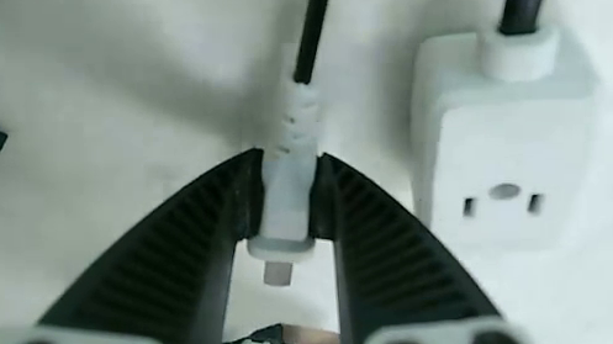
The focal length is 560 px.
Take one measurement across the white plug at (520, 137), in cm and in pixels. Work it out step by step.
Actual span: about 3.3 cm
Endpoints: (412, 137), (591, 137)
Span in the image = 591 - 412 = 179 px
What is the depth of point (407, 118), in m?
0.124
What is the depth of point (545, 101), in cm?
9.3
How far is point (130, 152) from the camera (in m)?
0.140
